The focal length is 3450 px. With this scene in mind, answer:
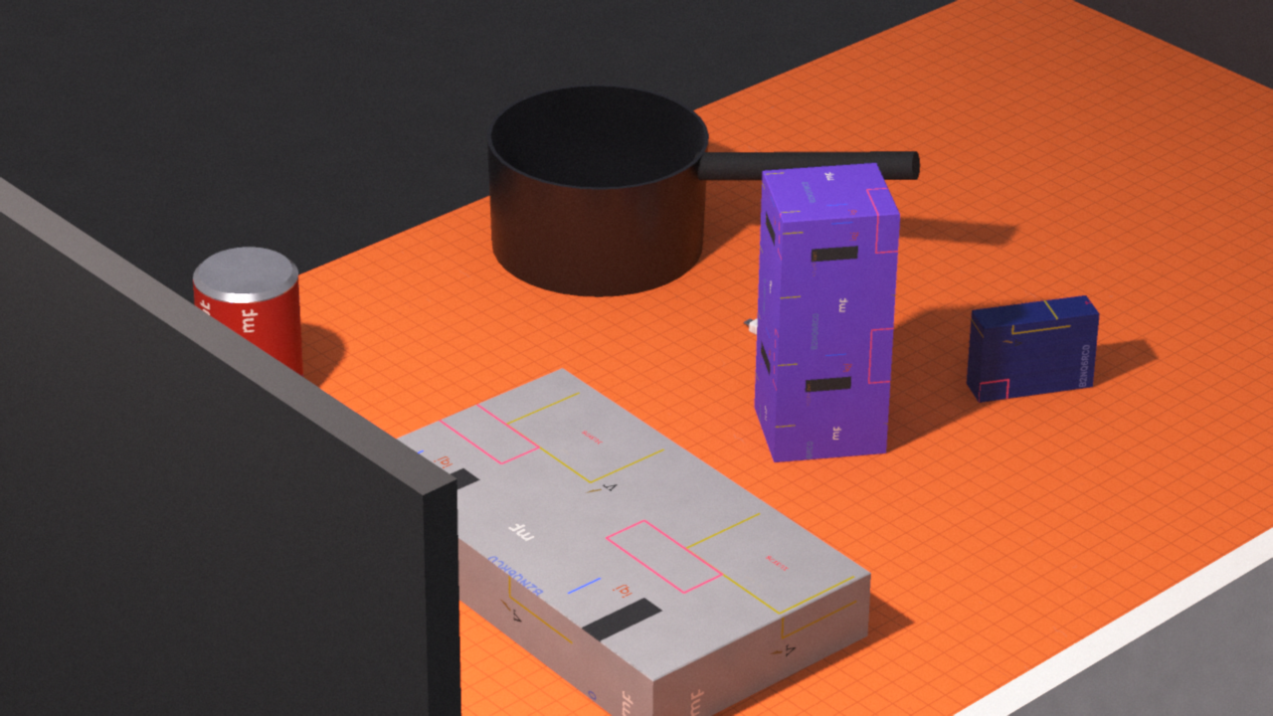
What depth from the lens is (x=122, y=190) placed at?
4300mm

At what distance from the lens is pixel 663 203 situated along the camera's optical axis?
2597mm

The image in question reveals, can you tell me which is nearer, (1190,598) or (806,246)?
(1190,598)

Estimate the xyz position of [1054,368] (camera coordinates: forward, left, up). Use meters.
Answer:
(2.503, -0.303, -0.008)

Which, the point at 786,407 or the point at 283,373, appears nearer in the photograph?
the point at 283,373

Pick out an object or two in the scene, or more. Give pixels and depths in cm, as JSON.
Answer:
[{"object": "pot", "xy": [622, 220], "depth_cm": 258.8}]

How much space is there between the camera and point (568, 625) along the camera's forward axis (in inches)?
86.18

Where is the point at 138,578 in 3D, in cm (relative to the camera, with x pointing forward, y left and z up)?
(179.5, 25.9, -11.5)

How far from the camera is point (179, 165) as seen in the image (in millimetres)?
4356

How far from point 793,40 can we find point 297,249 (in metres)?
0.847

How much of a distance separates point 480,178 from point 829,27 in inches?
24.90

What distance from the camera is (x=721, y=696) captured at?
2.184 m

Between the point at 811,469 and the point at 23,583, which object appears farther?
the point at 811,469

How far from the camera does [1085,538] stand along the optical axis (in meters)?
2.358

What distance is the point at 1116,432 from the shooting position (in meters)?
2.472

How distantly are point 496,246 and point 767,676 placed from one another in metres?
0.572

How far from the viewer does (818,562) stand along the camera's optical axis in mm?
2241

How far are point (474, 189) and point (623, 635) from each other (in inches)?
86.01
